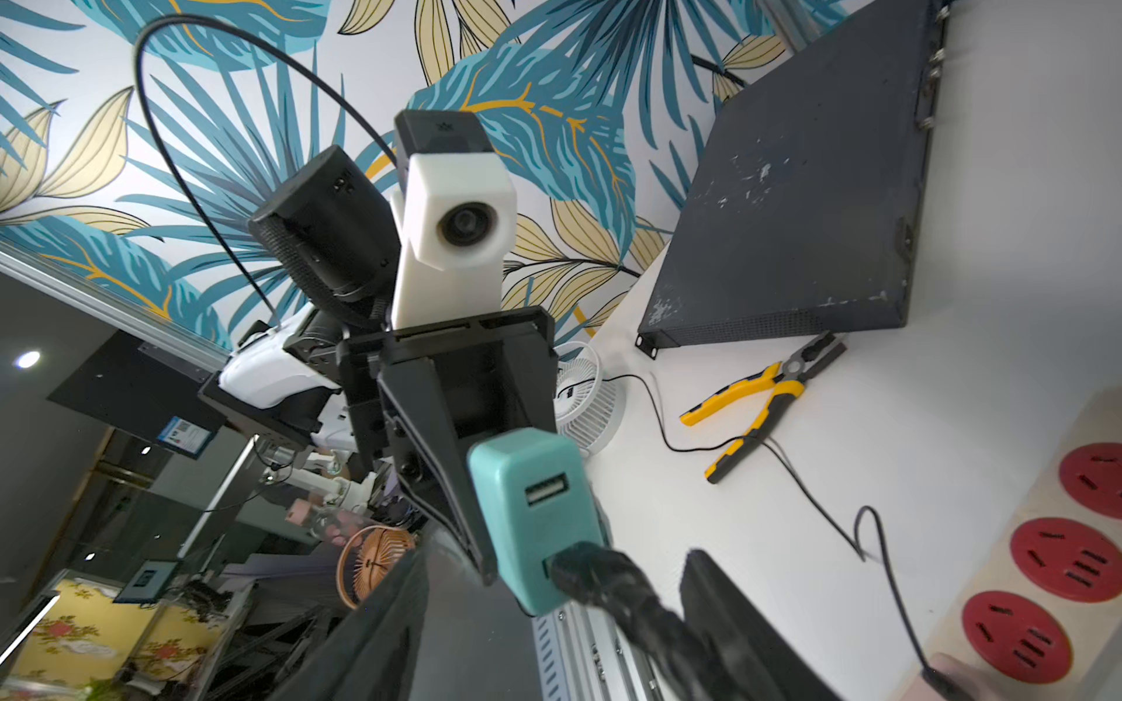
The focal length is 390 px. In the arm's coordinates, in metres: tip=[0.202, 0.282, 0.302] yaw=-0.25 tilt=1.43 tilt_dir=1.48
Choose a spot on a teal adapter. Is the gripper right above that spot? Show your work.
Teal adapter: at (527, 468)
Where the gripper would land: (565, 574)
Offset right in the picture ≈ 0.002 m
Offset up in the picture ≈ 0.019 m
Picture right, in the arm's axes = (cos(yaw), sin(yaw)) = (cos(-0.25), sin(-0.25)) = (0.969, -0.247)
Picture up, in the arm's axes = (-sin(yaw), cos(yaw)) = (0.247, 0.969)
Move = offset right · picture right + offset up · picture up = 0.002 · (0.969, -0.247) + 0.019 · (0.247, 0.969) = (0.007, 0.018) m
Target = tip + move = (0.202, 0.282) + (0.007, 0.018) = (0.209, 0.300) m
Distance to move = √(0.007² + 0.018²) = 0.019 m
Lined up (within 0.02 m)? 0.019 < 0.02, so yes
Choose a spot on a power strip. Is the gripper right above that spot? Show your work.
Power strip: at (1014, 636)
Where the gripper would land: (565, 574)
Offset right in the picture ≈ 0.061 m
Offset up in the picture ≈ 0.029 m, ignoring height (the point only appears below the landing spot because of the viewpoint)
Picture right, in the arm's axes = (cos(yaw), sin(yaw)) = (cos(-0.25), sin(-0.25)) = (0.969, -0.247)
Picture up, in the arm's axes = (-sin(yaw), cos(yaw)) = (0.247, 0.969)
Move = offset right · picture right + offset up · picture up = 0.061 · (0.969, -0.247) + 0.029 · (0.247, 0.969) = (0.066, 0.013) m
Target = tip + move = (0.202, 0.282) + (0.066, 0.013) = (0.268, 0.295) m
Distance to move = √(0.066² + 0.013²) = 0.067 m
Lined up (within 0.02 m)? 0.067 ≥ 0.02, so no
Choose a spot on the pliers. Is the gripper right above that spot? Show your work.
Pliers: at (785, 375)
Where the gripper would land: (565, 574)
Offset right in the picture ≈ 0.034 m
Offset up in the picture ≈ 0.240 m
Picture right, in the arm's axes = (cos(yaw), sin(yaw)) = (cos(-0.25), sin(-0.25)) = (0.969, -0.247)
Picture up, in the arm's axes = (-sin(yaw), cos(yaw)) = (0.247, 0.969)
Move = offset right · picture right + offset up · picture up = 0.034 · (0.969, -0.247) + 0.240 · (0.247, 0.969) = (0.092, 0.224) m
Target = tip + move = (0.202, 0.282) + (0.092, 0.224) = (0.294, 0.506) m
Distance to move = √(0.092² + 0.224²) = 0.242 m
Lined up (within 0.02 m)? 0.242 ≥ 0.02, so no
